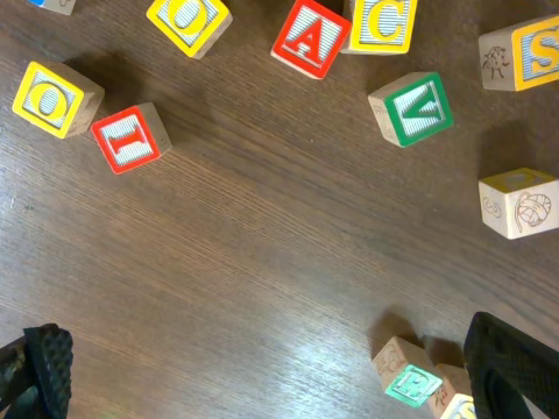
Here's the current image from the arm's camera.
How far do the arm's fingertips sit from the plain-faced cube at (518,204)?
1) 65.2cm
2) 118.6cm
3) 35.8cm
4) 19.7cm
4
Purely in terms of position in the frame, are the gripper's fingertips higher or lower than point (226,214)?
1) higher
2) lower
2
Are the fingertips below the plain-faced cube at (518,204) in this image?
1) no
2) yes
2
